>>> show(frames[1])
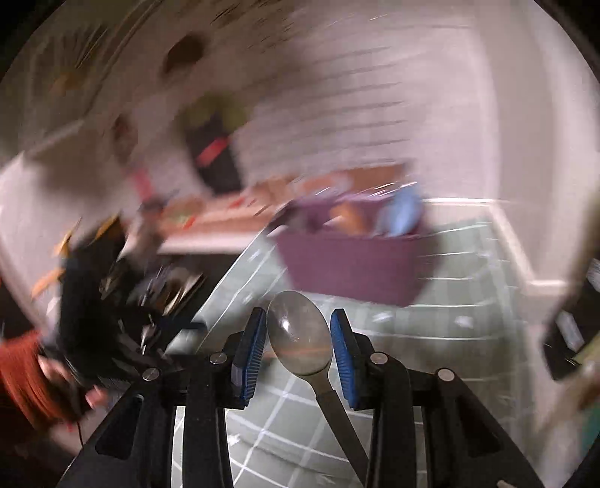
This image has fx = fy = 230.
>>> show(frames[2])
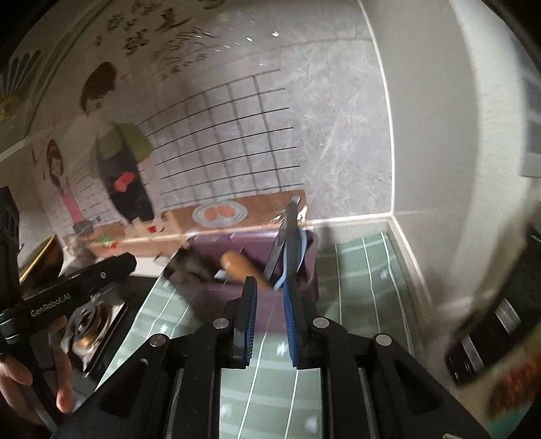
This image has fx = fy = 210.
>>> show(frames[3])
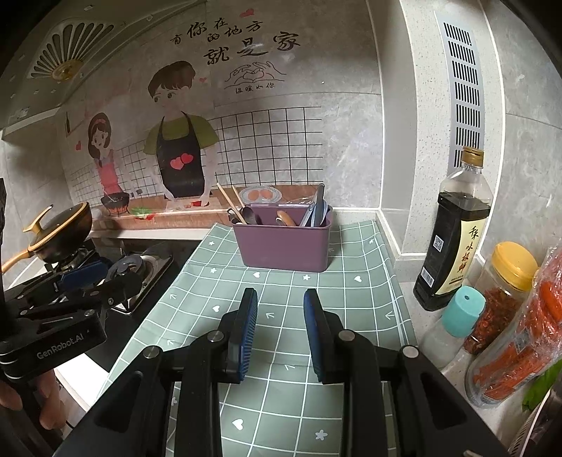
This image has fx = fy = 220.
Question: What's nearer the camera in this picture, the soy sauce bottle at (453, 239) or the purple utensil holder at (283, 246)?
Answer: the soy sauce bottle

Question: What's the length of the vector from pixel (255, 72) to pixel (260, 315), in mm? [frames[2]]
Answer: about 318 mm

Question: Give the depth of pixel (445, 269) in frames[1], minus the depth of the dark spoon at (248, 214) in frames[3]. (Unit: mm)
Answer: -158 mm

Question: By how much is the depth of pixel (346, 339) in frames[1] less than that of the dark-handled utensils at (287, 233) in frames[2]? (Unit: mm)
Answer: 127 mm

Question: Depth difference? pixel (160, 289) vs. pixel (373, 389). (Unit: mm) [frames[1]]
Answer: about 307 mm

